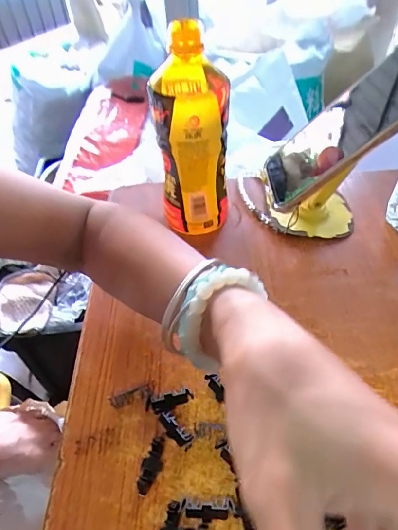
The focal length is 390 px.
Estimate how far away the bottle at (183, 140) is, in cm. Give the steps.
Edge pixels: (188, 19), (188, 235)
Real span ≈ 20.8 cm
Span in pixels = 235 - 19 = 216 px
Distance = focal length * real span / span in pixels = 390 * 20.8 / 216 = 37.6 cm
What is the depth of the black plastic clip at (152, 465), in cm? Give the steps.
Edge pixels: (165, 439), (138, 492)
Real span ≈ 4.1 cm
Span in pixels = sqrt((165 - 138)^2 + (492 - 439)^2) = 59 px
Distance = focal length * real span / span in pixels = 390 * 4.1 / 59 = 27.1 cm
